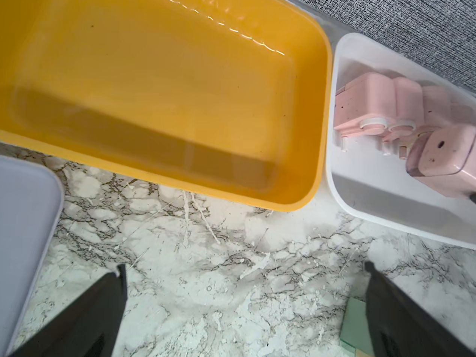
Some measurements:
Swiping the pink sharpener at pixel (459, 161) away from the gripper: left or right, from the camera's view?
1. right 2. left
1.
Which word, right or left, makes 'the pink sharpener is not to the ___ of the gripper' true from the camera's view?
1. right 2. left
2.
